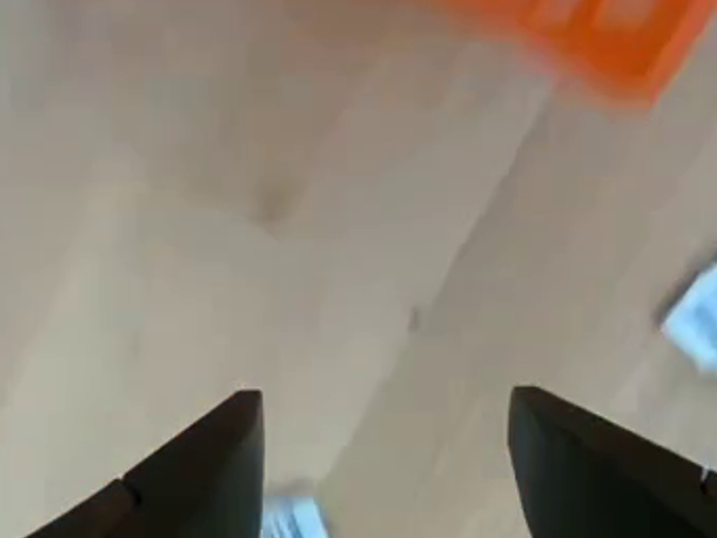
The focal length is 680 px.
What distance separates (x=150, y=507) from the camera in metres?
0.065

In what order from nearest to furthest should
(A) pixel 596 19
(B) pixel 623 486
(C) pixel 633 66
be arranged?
1. (B) pixel 623 486
2. (C) pixel 633 66
3. (A) pixel 596 19

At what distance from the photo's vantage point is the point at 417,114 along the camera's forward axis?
176mm

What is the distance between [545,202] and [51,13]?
0.133 meters

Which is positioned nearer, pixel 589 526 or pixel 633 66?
pixel 589 526

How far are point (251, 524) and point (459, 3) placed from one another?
0.133 meters

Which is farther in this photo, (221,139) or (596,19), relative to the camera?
(221,139)

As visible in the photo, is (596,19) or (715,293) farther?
(715,293)

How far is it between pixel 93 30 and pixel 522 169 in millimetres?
113

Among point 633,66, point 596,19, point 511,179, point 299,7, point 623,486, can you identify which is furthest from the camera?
point 511,179

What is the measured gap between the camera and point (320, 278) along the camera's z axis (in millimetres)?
183

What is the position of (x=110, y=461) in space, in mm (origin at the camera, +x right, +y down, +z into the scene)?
(-71, 55, 187)

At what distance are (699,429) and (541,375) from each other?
0.058 metres

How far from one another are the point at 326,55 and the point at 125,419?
11.1cm

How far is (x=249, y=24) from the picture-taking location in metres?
0.164

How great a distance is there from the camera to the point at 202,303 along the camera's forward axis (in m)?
0.180

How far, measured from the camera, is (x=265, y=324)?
184 mm

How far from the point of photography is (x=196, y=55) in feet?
0.537

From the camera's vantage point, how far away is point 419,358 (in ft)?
0.636

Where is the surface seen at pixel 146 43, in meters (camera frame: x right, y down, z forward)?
(-0.051, -0.054, 0.161)

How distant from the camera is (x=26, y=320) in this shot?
17.3cm

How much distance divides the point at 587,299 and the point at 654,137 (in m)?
0.047

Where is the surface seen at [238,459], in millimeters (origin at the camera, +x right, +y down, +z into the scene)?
(-15, 24, 83)
